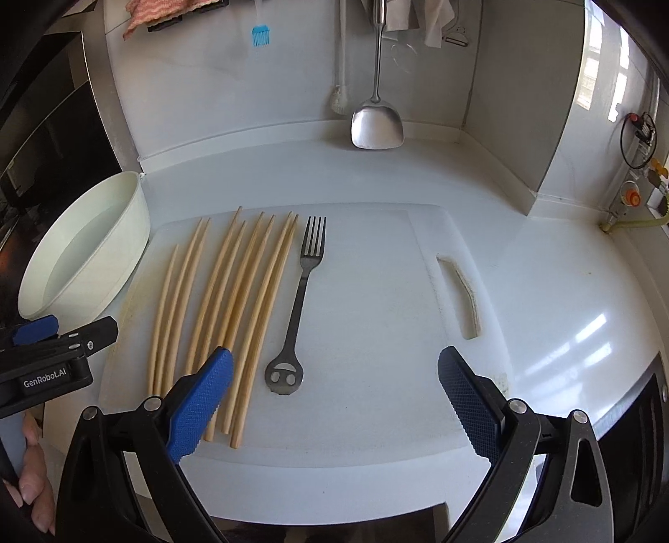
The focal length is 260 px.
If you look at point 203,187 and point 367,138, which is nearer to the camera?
point 203,187

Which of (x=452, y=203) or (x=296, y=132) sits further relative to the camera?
(x=296, y=132)

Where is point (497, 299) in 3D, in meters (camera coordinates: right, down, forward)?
(0.166, 0.016, 0.228)

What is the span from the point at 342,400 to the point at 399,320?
0.08 meters

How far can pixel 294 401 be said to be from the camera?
171 mm

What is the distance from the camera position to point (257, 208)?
0.994 ft

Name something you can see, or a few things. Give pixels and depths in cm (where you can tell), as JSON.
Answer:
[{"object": "long-handled brush", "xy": [341, 84], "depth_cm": 37.1}, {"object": "steel spatula", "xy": [377, 121], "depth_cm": 37.5}, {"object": "white table", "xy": [564, 292]}, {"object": "white cutting board", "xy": [376, 334], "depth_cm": 20.2}]

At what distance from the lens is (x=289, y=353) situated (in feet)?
0.63

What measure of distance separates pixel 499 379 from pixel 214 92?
61.0cm

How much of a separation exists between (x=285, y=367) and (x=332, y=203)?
204mm

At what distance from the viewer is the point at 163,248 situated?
0.27 meters

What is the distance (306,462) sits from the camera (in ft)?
0.47

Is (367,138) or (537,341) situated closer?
(537,341)

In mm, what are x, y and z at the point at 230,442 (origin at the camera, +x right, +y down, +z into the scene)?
(-77, 115, 150)

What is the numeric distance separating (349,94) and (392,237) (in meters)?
0.34

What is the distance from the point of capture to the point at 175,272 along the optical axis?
24.3cm

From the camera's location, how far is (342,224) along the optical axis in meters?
0.28

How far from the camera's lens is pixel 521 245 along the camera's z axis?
0.922 ft
